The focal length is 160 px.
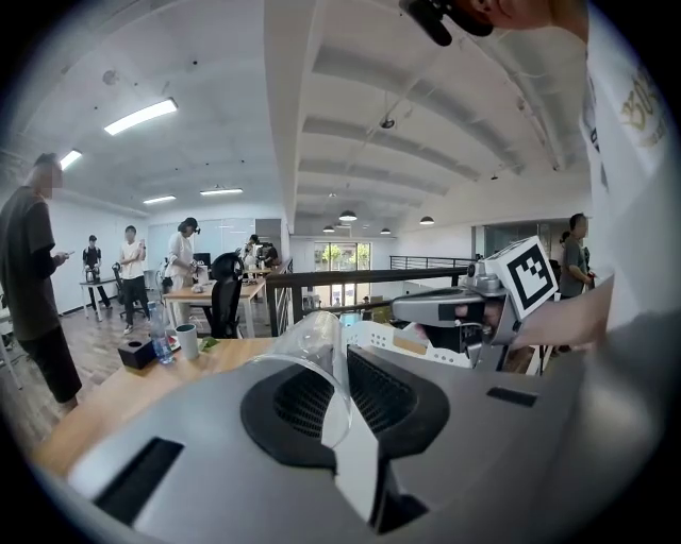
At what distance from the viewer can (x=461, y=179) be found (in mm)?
4069

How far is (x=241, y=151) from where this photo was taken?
114.38 inches

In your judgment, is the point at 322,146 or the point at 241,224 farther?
the point at 241,224

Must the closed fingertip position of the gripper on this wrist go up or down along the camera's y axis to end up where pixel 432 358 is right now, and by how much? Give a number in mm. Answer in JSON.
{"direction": "down", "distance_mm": 127}

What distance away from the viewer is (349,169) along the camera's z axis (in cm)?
406.9

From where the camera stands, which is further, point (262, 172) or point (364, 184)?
point (364, 184)

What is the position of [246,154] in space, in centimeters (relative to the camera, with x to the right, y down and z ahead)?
(-219.7, -275.0, 307.0)

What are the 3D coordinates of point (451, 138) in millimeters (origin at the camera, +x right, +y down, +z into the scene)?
(2476, -2836, 2470)

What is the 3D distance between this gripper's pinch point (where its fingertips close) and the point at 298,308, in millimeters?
877

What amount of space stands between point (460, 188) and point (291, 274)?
6482 mm

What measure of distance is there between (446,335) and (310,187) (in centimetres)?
556.3

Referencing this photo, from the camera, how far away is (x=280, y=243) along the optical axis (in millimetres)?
4922

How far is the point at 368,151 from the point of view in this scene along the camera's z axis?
3.358 metres

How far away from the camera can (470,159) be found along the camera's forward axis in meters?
3.023

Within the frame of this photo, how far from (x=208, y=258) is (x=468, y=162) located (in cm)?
753.5

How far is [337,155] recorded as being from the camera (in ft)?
11.698

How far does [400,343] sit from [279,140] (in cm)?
163.3

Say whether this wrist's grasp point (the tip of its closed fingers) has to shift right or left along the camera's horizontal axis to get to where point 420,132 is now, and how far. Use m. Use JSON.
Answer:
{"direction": "right", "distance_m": 1.715}

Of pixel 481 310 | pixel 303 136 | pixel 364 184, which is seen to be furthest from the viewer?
pixel 364 184

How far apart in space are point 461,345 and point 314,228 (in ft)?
21.040

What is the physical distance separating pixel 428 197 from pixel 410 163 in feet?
8.847

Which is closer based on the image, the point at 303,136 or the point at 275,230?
the point at 303,136

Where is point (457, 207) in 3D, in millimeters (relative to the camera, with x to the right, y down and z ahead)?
(4275, -2190, 4784)

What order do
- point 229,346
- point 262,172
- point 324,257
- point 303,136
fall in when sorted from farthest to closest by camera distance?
point 324,257, point 262,172, point 303,136, point 229,346

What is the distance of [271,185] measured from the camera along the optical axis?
4580 mm

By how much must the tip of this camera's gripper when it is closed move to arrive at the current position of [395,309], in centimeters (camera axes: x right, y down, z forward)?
(6.3, -0.2, 7.9)

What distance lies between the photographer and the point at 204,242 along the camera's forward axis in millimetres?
4050
